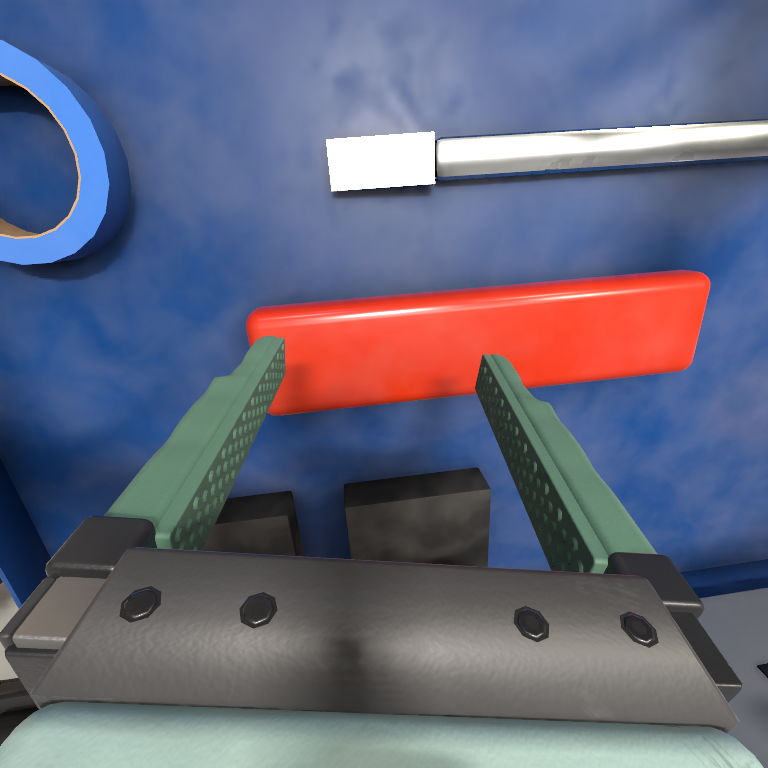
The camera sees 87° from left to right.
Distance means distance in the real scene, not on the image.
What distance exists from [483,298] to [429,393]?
69 mm

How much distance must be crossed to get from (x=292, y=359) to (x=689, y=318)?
25.9 cm

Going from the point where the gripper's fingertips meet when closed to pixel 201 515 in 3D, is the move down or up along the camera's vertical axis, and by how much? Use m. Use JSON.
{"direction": "down", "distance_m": 0.037}

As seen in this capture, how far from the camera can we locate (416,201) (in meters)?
0.245

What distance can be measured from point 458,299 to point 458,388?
5.8cm

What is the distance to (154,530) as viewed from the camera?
0.074m

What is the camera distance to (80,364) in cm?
25.9

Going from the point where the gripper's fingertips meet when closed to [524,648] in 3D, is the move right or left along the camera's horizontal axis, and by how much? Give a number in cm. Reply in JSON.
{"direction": "right", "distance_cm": 1.9}

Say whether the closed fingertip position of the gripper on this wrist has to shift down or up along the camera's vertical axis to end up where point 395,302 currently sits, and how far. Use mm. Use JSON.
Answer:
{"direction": "up", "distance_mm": 41}

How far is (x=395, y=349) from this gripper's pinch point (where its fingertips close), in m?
0.081

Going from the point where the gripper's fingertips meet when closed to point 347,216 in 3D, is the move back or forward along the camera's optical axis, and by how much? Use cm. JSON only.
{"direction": "forward", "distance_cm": 7.6}

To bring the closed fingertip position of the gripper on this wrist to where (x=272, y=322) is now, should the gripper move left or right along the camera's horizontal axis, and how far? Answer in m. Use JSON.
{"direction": "left", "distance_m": 0.065}

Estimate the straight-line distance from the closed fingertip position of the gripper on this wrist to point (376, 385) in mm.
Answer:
88

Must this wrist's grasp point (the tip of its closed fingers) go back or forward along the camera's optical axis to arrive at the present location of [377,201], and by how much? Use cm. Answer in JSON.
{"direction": "forward", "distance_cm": 7.5}

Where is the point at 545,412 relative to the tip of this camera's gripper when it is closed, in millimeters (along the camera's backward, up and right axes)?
(42, -18, 52)

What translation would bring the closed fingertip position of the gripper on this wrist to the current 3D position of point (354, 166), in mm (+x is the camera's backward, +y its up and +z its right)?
(-59, 115, -16)

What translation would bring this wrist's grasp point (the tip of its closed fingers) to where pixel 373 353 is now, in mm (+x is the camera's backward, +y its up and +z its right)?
(-79, 10, -6)

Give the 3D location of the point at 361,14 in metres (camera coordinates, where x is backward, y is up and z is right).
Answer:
(-0.209, 0.193, -0.012)

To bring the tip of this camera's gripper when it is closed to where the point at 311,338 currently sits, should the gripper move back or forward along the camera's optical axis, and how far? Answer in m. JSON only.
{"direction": "forward", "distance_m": 0.071}

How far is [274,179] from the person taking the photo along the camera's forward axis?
0.232m
